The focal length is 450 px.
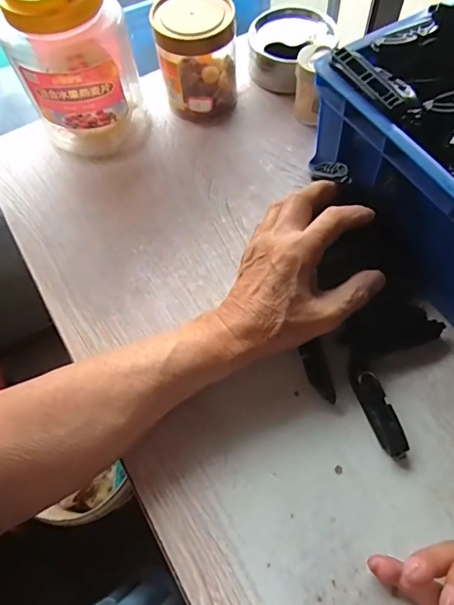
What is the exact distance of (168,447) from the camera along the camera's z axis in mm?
363

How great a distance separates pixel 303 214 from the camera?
0.358 metres

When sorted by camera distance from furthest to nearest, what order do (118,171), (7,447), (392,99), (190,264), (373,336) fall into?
(118,171) > (190,264) > (373,336) > (392,99) > (7,447)

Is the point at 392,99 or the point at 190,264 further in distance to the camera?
the point at 190,264

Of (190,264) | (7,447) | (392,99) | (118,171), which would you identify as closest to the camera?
(7,447)

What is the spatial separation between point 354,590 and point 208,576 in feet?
0.331

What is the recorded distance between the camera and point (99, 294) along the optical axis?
1.408ft

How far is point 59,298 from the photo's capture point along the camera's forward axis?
425mm

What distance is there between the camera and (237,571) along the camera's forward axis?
1.067 ft

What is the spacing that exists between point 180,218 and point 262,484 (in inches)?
10.25

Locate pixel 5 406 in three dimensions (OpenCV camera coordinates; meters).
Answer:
(-0.147, 0.069, 0.306)

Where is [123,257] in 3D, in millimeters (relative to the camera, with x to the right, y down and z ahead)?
(-102, -45, 442)

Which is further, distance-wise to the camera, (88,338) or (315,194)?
(88,338)

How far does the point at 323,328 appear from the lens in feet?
1.116

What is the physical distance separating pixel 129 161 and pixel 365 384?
34.3cm

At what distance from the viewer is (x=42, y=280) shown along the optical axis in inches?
17.01

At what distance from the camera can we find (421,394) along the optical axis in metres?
0.369

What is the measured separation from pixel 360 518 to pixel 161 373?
0.596ft

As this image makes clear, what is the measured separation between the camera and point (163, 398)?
0.332 metres

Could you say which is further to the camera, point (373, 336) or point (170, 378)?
point (373, 336)

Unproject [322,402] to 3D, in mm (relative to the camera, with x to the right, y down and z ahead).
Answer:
(78, 81, 367)

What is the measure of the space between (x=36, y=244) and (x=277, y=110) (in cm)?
31.1

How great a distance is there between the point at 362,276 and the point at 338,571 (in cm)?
21.3
